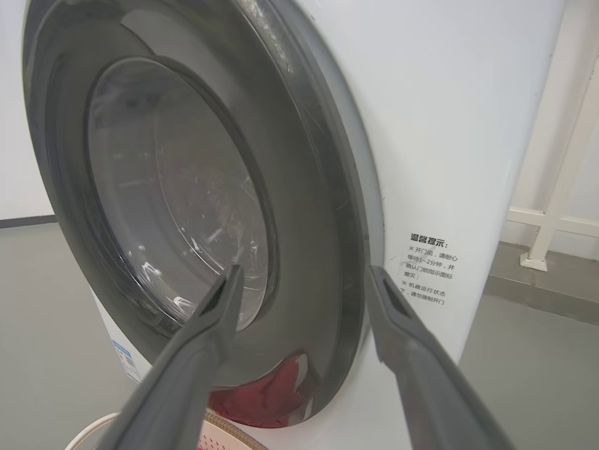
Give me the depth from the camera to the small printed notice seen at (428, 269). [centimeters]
16.8 centimeters
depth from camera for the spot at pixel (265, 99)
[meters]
0.145 meters
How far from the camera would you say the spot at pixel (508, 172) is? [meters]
0.136 meters
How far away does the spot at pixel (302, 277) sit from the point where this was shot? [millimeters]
178 millimeters
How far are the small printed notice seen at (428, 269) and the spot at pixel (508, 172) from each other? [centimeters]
6.2 centimeters
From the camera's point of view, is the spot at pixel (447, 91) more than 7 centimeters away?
yes
